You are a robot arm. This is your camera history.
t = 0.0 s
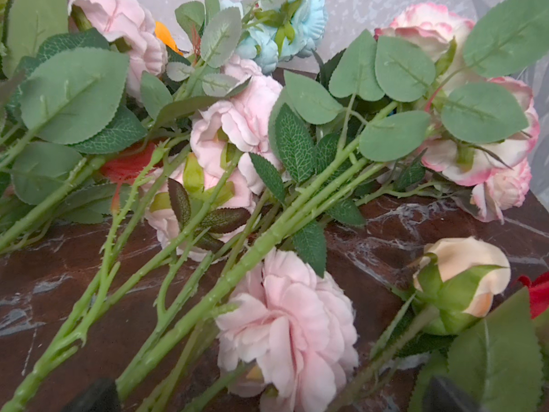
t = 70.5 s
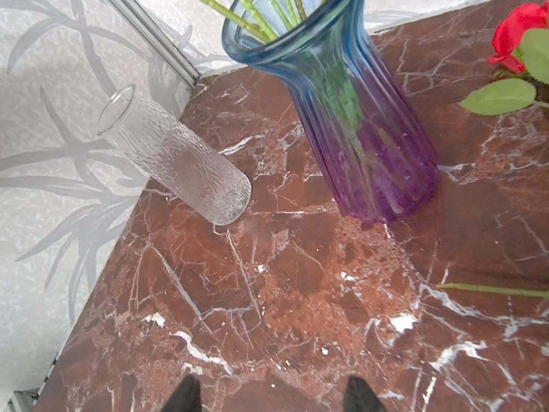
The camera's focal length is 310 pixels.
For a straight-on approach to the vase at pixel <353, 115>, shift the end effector 64 millimeters to the right and 45 millimeters up.
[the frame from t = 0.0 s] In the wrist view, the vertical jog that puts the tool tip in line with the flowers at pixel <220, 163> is 25 millimeters up.
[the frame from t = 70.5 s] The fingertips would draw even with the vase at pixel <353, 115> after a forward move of 165 millimeters.
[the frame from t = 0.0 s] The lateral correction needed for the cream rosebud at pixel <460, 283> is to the right.
